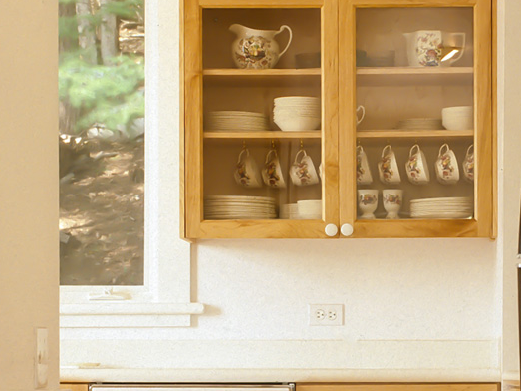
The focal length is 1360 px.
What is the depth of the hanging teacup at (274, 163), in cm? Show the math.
Opposite edges: (271, 146), (283, 188)
Physical size ≈ 14.3 cm
Size in the image = sqrt((283 - 271)^2 + (188 - 146)^2) = 44 px
Depth = focal length * physical size / size in the image = 1360 * 14.3 / 44 = 442.0 cm
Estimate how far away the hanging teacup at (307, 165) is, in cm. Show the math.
Opposite edges: (302, 143), (302, 186)
Physical size ≈ 14.1 cm
Size in the image = 186 - 143 = 43 px
Depth = focal length * physical size / size in the image = 1360 * 14.1 / 43 = 446.0 cm
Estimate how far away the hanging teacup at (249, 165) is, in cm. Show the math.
Opposite edges: (243, 147), (254, 188)
Physical size ≈ 14.2 cm
Size in the image = sqrt((254 - 243)^2 + (188 - 147)^2) = 42 px
Depth = focal length * physical size / size in the image = 1360 * 14.2 / 42 = 459.8 cm
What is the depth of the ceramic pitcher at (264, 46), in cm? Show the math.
Opposite edges: (231, 45), (290, 44)
Physical size ≈ 19.3 cm
Size in the image = sqrt((290 - 231)^2 + (45 - 44)^2) = 59 px
Depth = focal length * physical size / size in the image = 1360 * 19.3 / 59 = 444.9 cm
